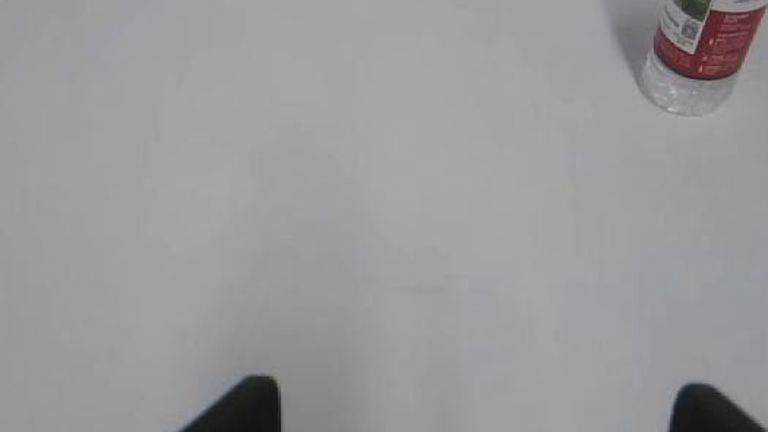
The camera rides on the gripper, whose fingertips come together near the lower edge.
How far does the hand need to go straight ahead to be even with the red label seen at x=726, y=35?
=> The forward offset of the red label seen at x=726, y=35 from the gripper's fingertips along the gripper's pointing direction is 35.1 centimeters.
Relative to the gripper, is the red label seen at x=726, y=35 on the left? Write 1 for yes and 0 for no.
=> 0
